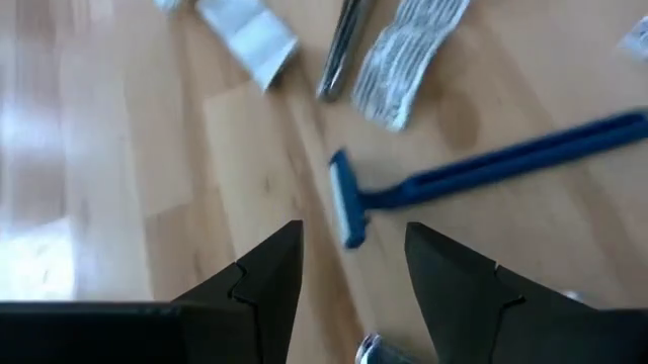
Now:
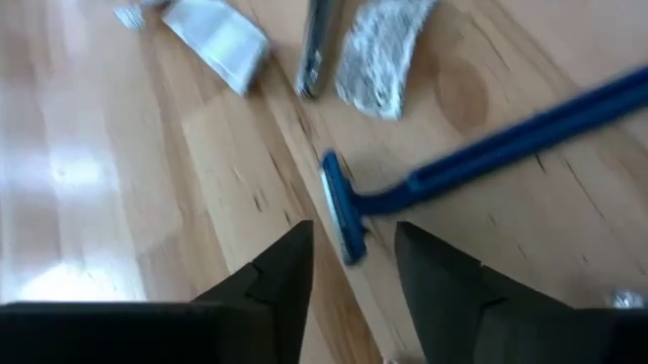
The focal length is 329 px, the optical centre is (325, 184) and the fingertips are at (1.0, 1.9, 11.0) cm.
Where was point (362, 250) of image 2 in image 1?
[361, 237]
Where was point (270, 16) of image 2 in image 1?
[302, 21]
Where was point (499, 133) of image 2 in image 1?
[489, 154]
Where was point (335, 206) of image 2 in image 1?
[342, 198]
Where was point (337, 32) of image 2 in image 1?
[360, 44]
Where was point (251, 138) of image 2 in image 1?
[268, 128]
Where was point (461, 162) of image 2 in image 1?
[453, 174]
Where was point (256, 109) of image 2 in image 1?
[276, 104]
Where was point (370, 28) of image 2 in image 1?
[389, 49]
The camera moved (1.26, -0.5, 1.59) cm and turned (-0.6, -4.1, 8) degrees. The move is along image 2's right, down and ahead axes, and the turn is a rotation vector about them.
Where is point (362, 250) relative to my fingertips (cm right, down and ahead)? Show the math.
In image 1: (361, 237)
Lens distortion: small
With the camera's turn undone = (361, 237) rotated by (0.6, 4.1, -8) degrees = (392, 227)
Shift in x = 392 - 362 = 30 px
Pixels from centre = 392 - 325 = 67 px
Depth = (focal length · move right - pixels from centre · move ahead) / shift = (329 · 1.26 - 67 · 1.59) / 30 = (414.54 - 106.53) / 30 = 308.01 / 30 = 10.3 cm
Right of the camera = (x - centre x) · depth / focal length = (362 - 325) · 10.3 / 329 = 1.2 cm
Down from the camera = (y - centre y) · depth / focal length = (250 - 184) · 10.3 / 329 = 2.1 cm
Offset = (right, down, depth) - fingertips = (1.2, 2.1, 10.3) - (1.0, 1.9, 11.0) = (0.2, 0.2, -0.7) cm
Between the fingers? yes
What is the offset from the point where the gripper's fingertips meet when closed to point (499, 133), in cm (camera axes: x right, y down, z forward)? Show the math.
In image 1: (489, 154)
Lens distortion: small, but the parallax is too slight for a reliable depth
Estimated depth ≈ 10.1 cm
Right of the camera = (x - centre x) · depth / focal length = (499 - 325) · 10.1 / 329 = 5.3 cm
Down from the camera = (y - centre y) · depth / focal length = (133 - 184) · 10.1 / 329 = -1.6 cm
Offset = (right, down, depth) - fingertips = (5.3, -1.6, 10.1) - (1.0, 1.9, 11.0) = (4.3, -3.5, -0.9) cm
Between the fingers? no
